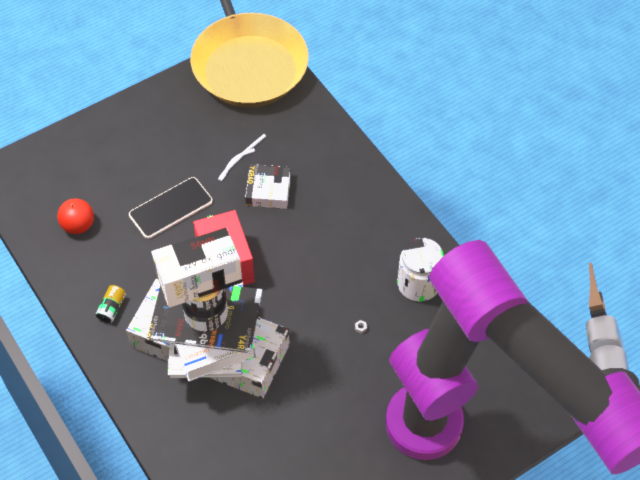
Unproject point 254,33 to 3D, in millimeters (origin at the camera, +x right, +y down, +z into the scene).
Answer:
(-137, -433, 2538)

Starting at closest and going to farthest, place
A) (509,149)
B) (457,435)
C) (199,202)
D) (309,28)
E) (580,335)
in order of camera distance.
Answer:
(457,435)
(199,202)
(580,335)
(509,149)
(309,28)

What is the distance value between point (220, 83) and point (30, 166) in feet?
1.369

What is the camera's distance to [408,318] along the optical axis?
218.4 cm

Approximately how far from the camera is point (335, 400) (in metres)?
2.096

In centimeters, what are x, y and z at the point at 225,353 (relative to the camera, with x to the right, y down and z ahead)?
(-15.8, 19.0, 201.9)

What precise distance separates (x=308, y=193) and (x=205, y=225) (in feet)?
0.791

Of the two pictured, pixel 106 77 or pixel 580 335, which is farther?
pixel 106 77

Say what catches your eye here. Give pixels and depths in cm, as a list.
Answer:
- box (268, 186): 230.3 cm

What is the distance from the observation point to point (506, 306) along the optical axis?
1686 mm

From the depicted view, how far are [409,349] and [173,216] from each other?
0.622m

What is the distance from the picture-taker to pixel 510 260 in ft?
10.776

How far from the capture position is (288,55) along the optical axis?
8.242ft

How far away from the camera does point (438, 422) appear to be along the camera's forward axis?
198.1cm

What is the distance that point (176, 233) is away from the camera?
2280mm

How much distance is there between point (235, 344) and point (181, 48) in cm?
185.5

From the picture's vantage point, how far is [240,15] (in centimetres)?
251.9

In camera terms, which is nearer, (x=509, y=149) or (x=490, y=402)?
(x=490, y=402)
